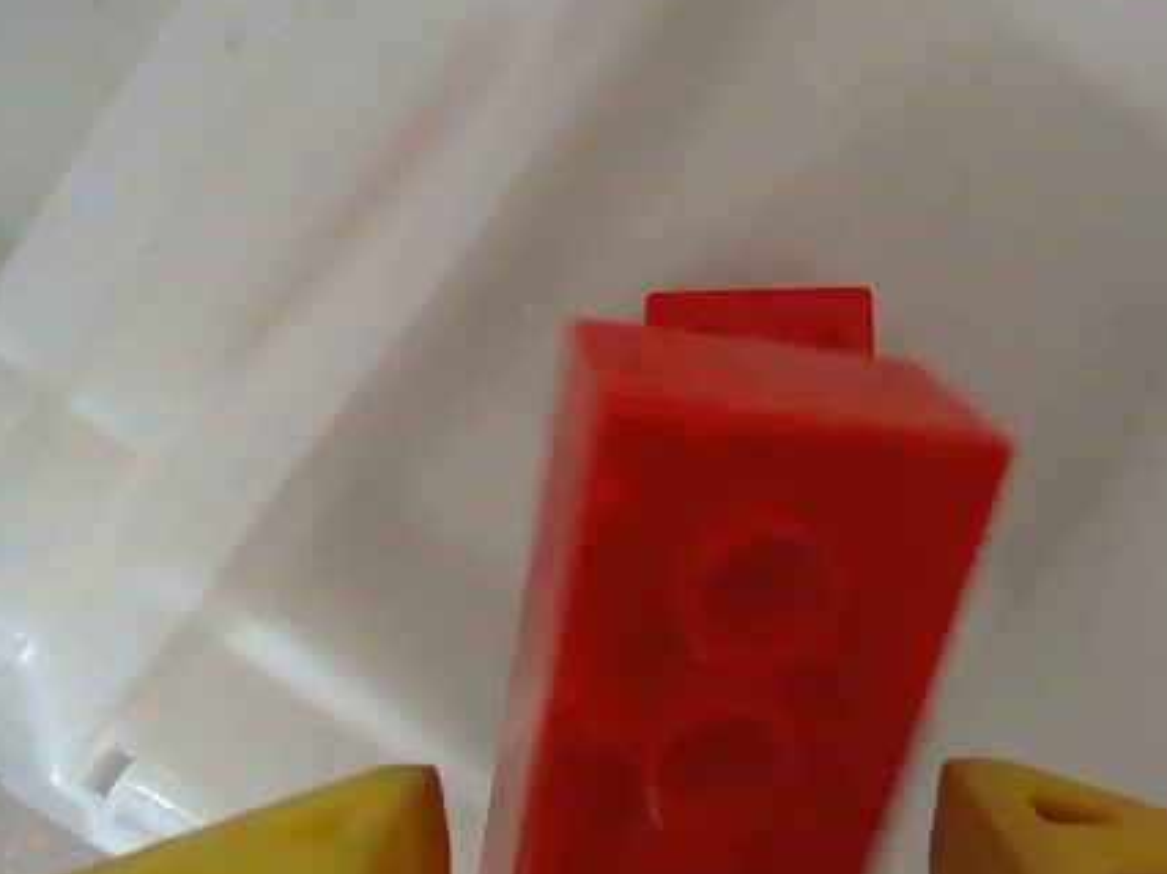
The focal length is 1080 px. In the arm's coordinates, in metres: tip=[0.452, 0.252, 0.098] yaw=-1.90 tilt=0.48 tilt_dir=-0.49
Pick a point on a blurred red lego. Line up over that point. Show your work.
Blurred red lego: at (724, 691)
Going straight down, the gripper lands at: (689, 823)
Error right in the picture ≈ 0.001 m
Error up in the picture ≈ 0.015 m
Picture right, in the arm's axes = (cos(yaw), sin(yaw)) = (cos(-1.90), sin(-1.90)) = (-0.323, -0.946)
Picture up, in the arm's axes = (-sin(yaw), cos(yaw)) = (0.946, -0.323)
Move = error right · picture right + error up · picture up = 0.001 · (-0.323, -0.946) + 0.015 · (0.946, -0.323) = (0.014, -0.006) m
Target = tip + move = (0.452, 0.252) + (0.014, -0.006) = (0.466, 0.246) m
Length of the move = √(0.014² + (-0.006)²) = 0.015 m
Lined up before moving (within 0.02 m)? 0.015 < 0.02, so yes
